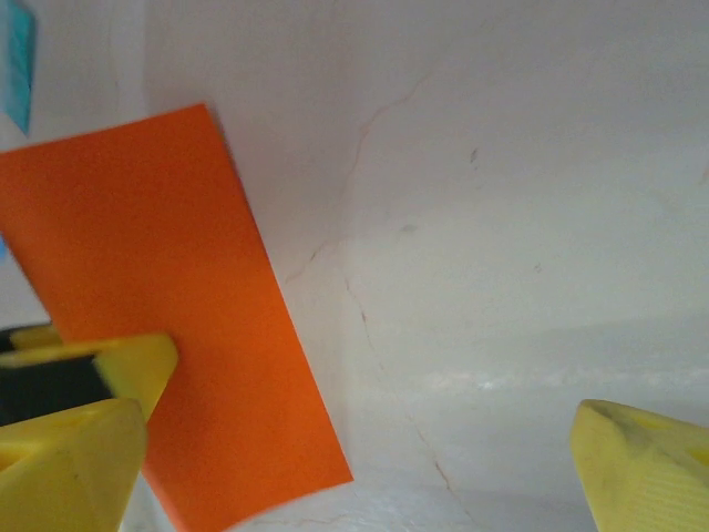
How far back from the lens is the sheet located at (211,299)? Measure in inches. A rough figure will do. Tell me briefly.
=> Somewhere near 8 in.
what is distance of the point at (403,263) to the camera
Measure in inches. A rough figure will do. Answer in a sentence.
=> The depth is 7 in.
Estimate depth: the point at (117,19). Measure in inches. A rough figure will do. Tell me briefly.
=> Roughly 9 in from the viewpoint.
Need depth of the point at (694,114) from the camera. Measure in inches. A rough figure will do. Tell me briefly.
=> 4 in.
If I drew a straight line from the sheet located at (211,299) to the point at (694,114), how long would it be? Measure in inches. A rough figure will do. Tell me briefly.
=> Around 8 in.
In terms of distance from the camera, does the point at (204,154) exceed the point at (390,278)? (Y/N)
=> Y
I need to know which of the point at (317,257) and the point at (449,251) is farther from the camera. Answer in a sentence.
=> My answer is the point at (317,257).
